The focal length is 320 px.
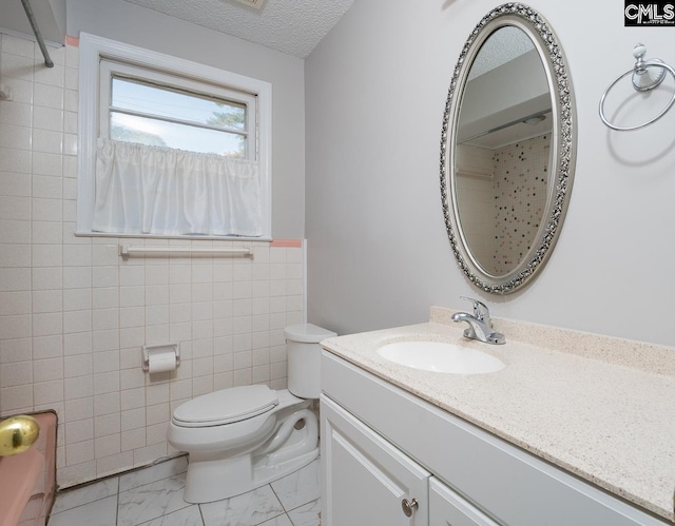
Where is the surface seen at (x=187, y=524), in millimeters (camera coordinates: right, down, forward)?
(-636, 1106, 1355)

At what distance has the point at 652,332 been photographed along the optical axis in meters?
0.73

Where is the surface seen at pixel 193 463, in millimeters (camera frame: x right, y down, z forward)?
(-675, 939, 1502)

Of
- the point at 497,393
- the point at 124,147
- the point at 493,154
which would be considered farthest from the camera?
the point at 124,147

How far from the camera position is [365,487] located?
818 millimetres

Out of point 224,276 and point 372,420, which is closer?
point 372,420

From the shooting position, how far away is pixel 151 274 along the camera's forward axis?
5.85 feet

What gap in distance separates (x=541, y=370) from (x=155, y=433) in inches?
76.6

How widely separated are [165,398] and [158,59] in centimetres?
191

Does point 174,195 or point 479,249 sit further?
point 174,195

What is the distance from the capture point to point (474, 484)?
0.55 m

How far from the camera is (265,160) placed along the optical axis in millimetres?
2092

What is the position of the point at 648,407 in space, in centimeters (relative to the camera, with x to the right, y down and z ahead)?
(55, 26, 57)

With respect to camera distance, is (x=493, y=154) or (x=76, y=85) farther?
(x=76, y=85)

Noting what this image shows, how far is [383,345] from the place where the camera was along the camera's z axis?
3.38 feet

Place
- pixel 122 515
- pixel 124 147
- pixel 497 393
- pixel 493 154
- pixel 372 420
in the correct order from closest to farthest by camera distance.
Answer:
1. pixel 497 393
2. pixel 372 420
3. pixel 493 154
4. pixel 122 515
5. pixel 124 147

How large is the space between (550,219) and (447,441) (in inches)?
26.6

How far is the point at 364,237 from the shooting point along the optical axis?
1.65 m

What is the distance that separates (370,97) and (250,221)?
102 cm

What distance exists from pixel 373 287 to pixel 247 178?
109cm

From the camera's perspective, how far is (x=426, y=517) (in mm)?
642

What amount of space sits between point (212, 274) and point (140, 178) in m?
0.65

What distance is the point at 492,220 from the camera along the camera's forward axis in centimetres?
108
